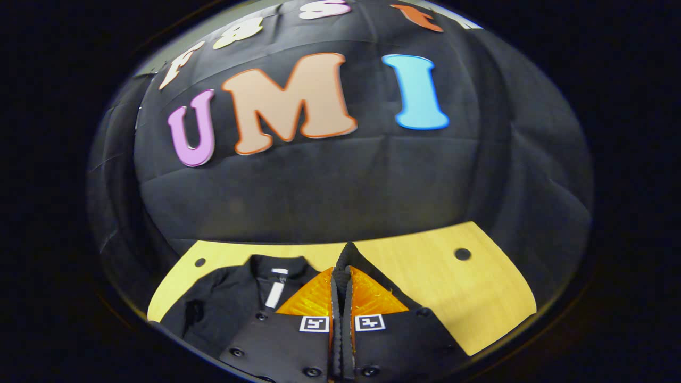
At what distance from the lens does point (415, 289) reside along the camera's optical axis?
1.053 ft

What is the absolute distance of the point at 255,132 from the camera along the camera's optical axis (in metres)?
0.426

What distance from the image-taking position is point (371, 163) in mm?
470

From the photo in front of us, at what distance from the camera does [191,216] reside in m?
0.573

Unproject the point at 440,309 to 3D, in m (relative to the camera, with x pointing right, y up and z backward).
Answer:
(0.215, -0.235, -0.252)

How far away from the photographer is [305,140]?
443mm

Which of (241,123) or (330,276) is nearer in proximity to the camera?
(330,276)

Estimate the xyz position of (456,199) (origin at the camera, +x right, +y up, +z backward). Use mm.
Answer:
(426, 37, -510)

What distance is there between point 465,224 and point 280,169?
66.0 cm

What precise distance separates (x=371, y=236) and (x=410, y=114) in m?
0.463

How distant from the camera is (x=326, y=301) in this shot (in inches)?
3.51

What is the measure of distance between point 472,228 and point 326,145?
57.1 cm

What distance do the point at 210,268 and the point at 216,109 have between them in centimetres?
59.2

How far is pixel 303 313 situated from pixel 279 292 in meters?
0.317

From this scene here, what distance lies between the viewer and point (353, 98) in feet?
1.262

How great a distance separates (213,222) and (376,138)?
2.266 feet

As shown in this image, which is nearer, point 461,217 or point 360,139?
point 360,139

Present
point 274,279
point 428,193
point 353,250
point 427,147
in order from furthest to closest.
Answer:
point 428,193 > point 427,147 > point 274,279 > point 353,250

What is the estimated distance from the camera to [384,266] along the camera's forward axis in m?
0.411

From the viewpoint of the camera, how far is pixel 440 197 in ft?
1.663

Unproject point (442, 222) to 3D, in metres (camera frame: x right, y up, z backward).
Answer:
(0.389, -0.058, -0.552)

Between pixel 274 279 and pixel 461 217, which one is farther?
pixel 461 217

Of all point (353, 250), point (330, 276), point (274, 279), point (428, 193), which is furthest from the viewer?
point (428, 193)
